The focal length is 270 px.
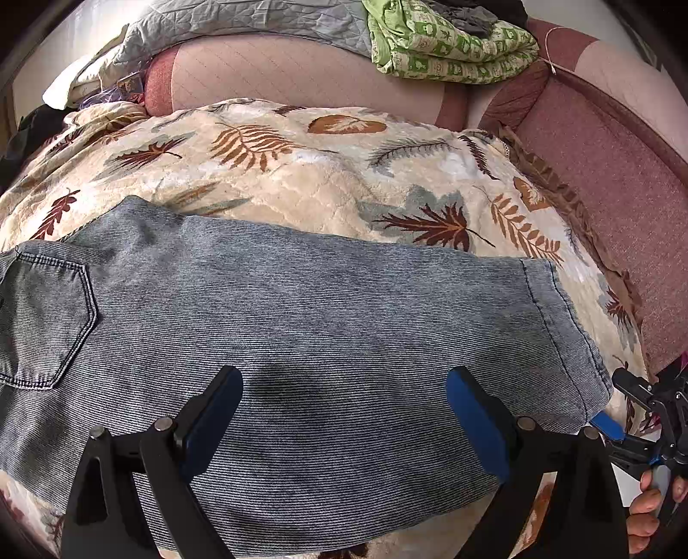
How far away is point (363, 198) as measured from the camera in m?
0.240

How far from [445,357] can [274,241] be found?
138mm

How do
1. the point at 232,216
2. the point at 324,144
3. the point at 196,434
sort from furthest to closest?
the point at 324,144, the point at 232,216, the point at 196,434

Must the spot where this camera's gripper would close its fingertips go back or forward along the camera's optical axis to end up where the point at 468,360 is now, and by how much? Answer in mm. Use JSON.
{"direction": "forward", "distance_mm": 22}

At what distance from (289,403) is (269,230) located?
12.2cm

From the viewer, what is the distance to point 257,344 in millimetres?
133

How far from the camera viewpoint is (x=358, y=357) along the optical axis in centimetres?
14.1

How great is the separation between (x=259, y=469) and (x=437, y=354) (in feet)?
0.393

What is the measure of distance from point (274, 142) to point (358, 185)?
5.02 inches

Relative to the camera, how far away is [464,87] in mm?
466

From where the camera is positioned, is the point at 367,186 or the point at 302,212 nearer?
the point at 302,212

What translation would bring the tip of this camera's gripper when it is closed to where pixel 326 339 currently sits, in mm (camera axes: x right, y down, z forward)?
(-9, -10, 14)

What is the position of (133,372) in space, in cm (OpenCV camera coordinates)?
(-11.3, 4.2, 10.4)

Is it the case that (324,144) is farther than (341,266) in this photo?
Yes

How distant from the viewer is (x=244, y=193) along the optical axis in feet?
0.733

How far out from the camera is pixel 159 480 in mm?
40

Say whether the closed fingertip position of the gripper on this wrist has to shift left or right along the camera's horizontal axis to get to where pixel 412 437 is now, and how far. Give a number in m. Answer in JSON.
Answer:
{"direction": "right", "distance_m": 0.036}

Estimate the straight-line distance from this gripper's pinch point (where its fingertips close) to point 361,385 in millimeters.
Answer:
16

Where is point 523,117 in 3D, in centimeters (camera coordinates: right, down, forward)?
(51.7, -51.0, 49.0)

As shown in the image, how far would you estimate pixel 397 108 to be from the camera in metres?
0.486

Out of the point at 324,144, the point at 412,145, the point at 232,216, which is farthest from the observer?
the point at 412,145

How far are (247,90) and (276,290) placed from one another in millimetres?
518

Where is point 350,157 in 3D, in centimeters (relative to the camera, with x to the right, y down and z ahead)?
(0.9, -17.3, 29.8)

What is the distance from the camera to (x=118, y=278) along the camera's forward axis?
13.1 cm

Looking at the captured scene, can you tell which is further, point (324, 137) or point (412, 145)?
point (412, 145)

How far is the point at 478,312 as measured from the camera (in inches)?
7.08

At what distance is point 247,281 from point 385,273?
0.094 meters
